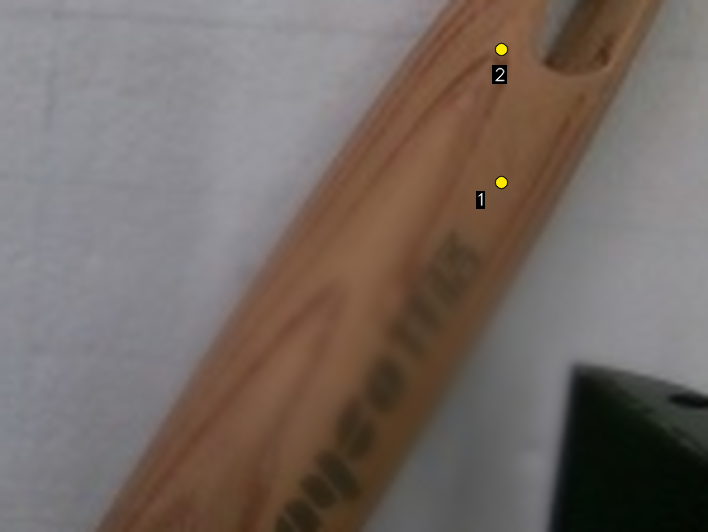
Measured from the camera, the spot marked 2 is 10.8 cm away.
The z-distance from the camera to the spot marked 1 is 10.7 cm.
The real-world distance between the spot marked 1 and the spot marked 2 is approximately 1.3 cm.
